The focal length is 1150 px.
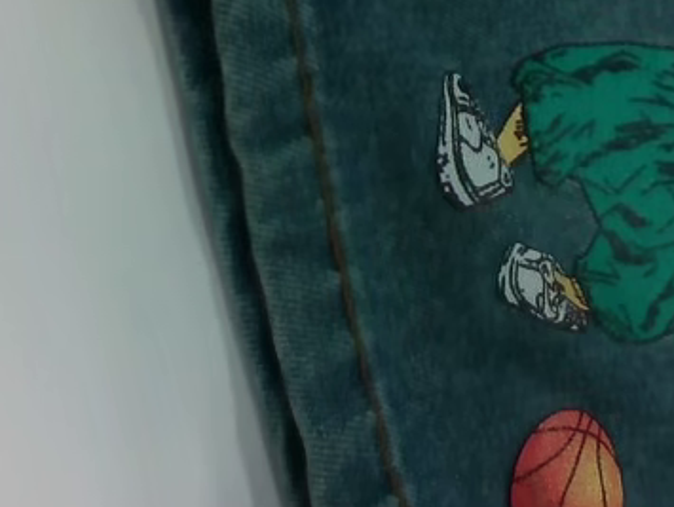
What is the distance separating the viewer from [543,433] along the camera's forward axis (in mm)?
211

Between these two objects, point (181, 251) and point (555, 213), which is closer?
point (181, 251)

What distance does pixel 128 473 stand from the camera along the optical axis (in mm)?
168

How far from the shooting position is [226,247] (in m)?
0.180

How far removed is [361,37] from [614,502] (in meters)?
0.099

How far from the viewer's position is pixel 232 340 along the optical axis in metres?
0.180

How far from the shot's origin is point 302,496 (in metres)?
0.186

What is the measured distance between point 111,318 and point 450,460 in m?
0.065

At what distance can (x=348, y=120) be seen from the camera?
190 mm

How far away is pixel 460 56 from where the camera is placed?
8.21 inches

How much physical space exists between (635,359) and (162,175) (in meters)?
0.105

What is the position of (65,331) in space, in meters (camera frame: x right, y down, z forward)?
(-0.039, 0.011, 0.164)

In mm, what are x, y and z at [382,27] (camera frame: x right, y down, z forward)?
(8, -39, 197)

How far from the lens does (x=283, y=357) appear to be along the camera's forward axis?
0.598ft

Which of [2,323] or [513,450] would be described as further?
[513,450]

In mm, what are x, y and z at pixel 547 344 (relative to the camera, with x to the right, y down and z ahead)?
(39, 17, 214)

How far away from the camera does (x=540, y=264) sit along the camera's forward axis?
0.706 ft

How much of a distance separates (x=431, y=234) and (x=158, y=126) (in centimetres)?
5.3

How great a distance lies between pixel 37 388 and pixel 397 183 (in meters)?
0.069
